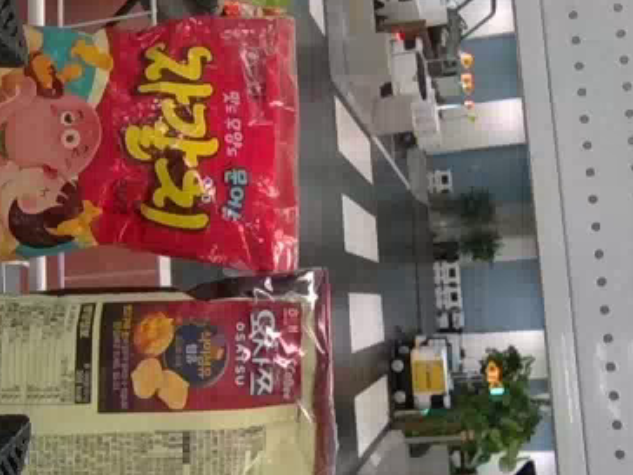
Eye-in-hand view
Query: Guess how far pixel (x=153, y=79) is from the lens. Reply in plain English.
Result: Approximately 400 millimeters.
Query: Guess how far pixel (x=174, y=327) is from the lens. Reply in plain English.
Result: Approximately 385 millimeters.
Query: Guess how far pixel (x=235, y=61) is from the lens. Reply in plain English.
Result: Approximately 426 millimeters.
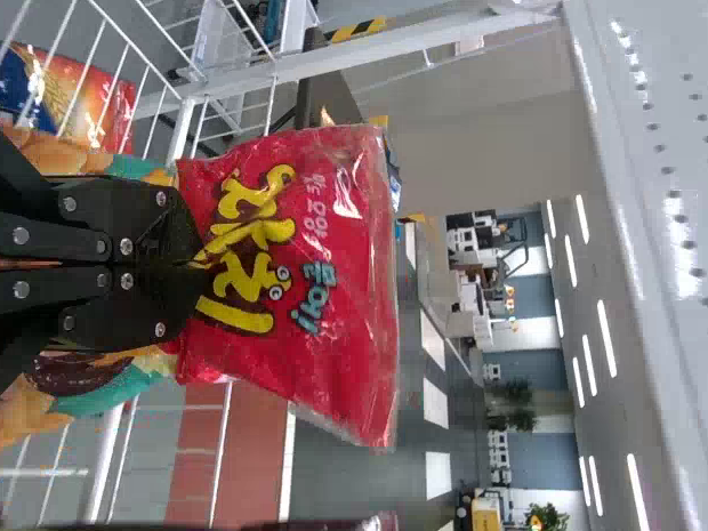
Query: Guess how far the red bag located at (x=351, y=265) is from the lens. Reply in plain English.
Result: Approximately 144 millimeters.
Query: Guess how far pixel (x=131, y=286) is from the lens. Reply in plain English.
Result: Approximately 128 millimeters.
Query: Guess how far pixel (x=133, y=235) is from the lens. Reply in plain English.
Result: Approximately 126 millimeters.
